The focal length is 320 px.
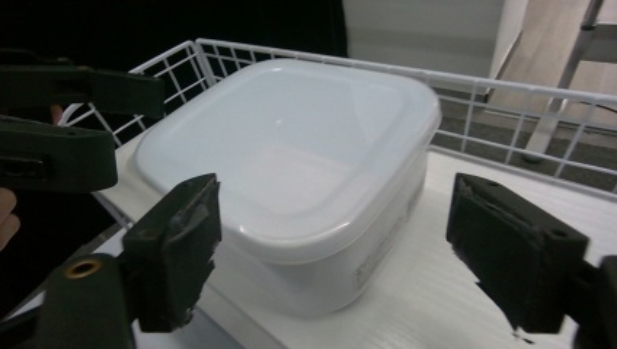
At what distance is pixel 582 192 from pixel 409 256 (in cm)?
10.3

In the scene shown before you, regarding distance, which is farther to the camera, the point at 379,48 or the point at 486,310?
the point at 379,48

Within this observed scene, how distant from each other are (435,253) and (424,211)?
0.089 ft

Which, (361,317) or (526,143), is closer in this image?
(361,317)

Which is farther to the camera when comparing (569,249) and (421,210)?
(421,210)

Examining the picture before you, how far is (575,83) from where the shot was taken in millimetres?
1500

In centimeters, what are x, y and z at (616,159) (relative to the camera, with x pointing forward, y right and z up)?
(124.1, 121.6, 5.9)

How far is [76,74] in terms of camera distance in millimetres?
167

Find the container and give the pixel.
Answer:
(291, 159)

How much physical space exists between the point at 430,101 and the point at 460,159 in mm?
70

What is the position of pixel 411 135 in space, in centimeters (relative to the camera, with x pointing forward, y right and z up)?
(13.1, 4.3, 1.6)

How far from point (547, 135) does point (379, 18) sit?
1029 mm

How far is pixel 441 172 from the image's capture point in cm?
19.4

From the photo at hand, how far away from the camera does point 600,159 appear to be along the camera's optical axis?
1.26 metres

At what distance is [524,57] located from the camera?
1770 mm

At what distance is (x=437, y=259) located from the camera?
0.15m

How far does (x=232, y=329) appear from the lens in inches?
13.32

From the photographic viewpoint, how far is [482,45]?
151.3 centimetres
